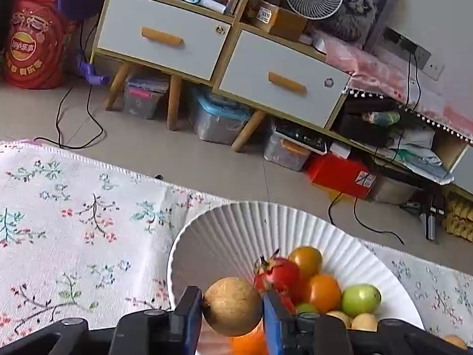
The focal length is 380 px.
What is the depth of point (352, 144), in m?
1.150
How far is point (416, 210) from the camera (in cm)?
131.8
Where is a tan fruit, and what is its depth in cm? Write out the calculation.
Pixel: (232, 303)
Edges: (232, 277), (232, 336)
Apparent span = 336 - 277 = 59 px
True span ≈ 2.3 cm
Distance = focal length · true span / apparent span = 380 · 2.3 / 59 = 14.8 cm
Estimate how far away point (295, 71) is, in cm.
102.1
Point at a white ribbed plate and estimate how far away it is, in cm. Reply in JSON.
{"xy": [223, 242], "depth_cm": 28.1}
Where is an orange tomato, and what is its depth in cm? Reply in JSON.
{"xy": [322, 292], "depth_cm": 27.1}
